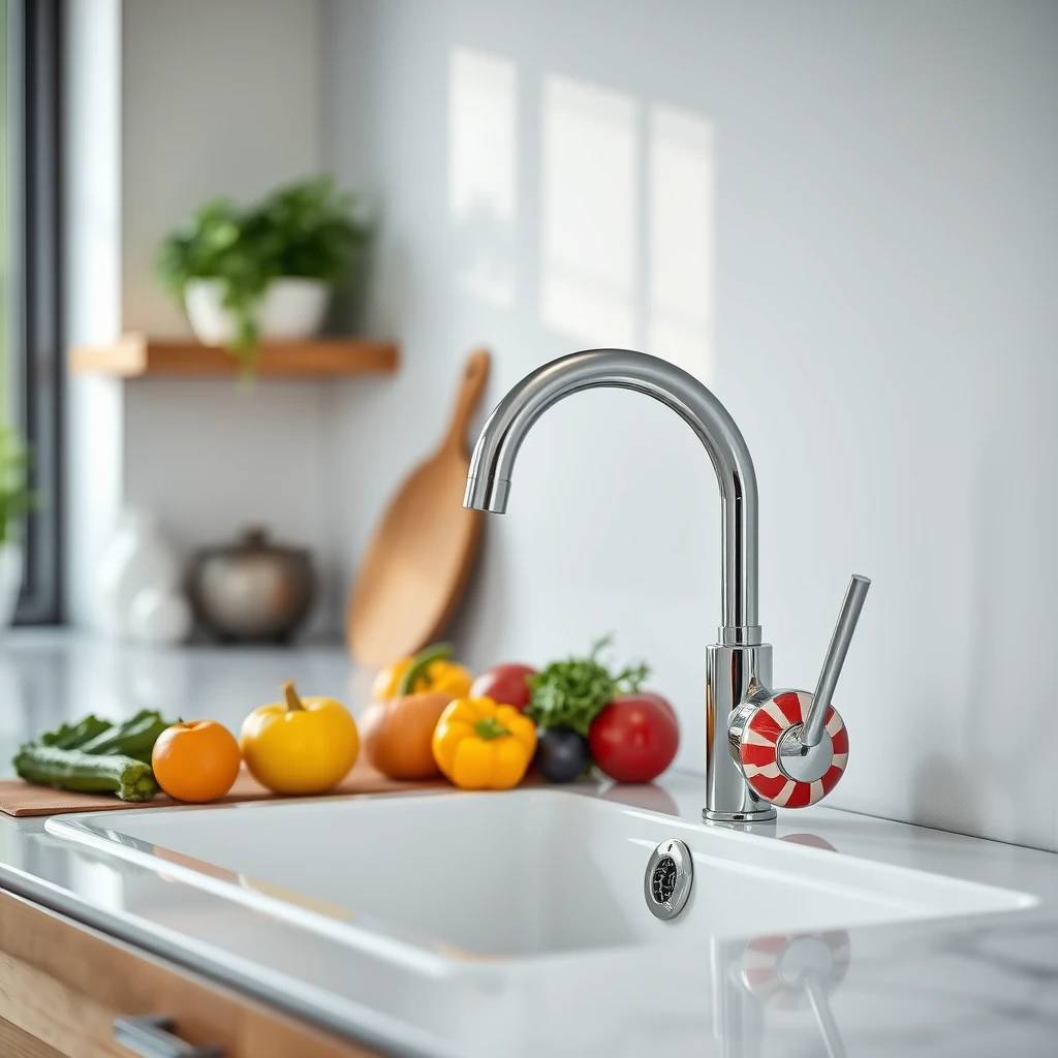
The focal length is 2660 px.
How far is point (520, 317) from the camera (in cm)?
264.1
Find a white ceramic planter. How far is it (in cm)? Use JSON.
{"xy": [273, 310], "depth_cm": 299.3}
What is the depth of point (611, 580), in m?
2.43
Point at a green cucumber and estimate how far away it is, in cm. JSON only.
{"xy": [86, 772], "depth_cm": 204.1}
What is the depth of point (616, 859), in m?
2.02
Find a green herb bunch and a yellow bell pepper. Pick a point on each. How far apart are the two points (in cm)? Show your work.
Green herb bunch: pixel (263, 248), depth ≈ 298.2 cm
Yellow bell pepper: pixel (300, 743), depth ≈ 204.1 cm
Difference across the image ≈ 49.4 cm
Depth difference = 298.2 - 204.1 = 94.1 cm
Straight-line distance = √(difference across the image² + depth difference²) = √(49.4² + 94.1²) = 106.3 cm
